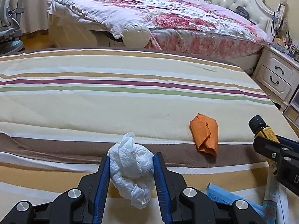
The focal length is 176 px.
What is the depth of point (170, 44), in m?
0.67
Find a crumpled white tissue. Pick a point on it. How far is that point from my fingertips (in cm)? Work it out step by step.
Where the fingertips would meet: at (131, 162), depth ≈ 13.1 cm
Crumpled white tissue: at (132, 168), depth ≈ 10.8 cm
Ahead = object depth - fingertip depth = 10.8 - 13.1 = -2.3 cm
Right of the fingertips ≈ 0.1 cm
Down from the fingertips ≈ -0.2 cm
Distance = sqrt(ahead^2 + right^2 + down^2) = sqrt((-2.3)^2 + 0.1^2 + (-0.2)^2) = 2.3 cm
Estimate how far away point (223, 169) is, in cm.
16.1
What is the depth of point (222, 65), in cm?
36.3
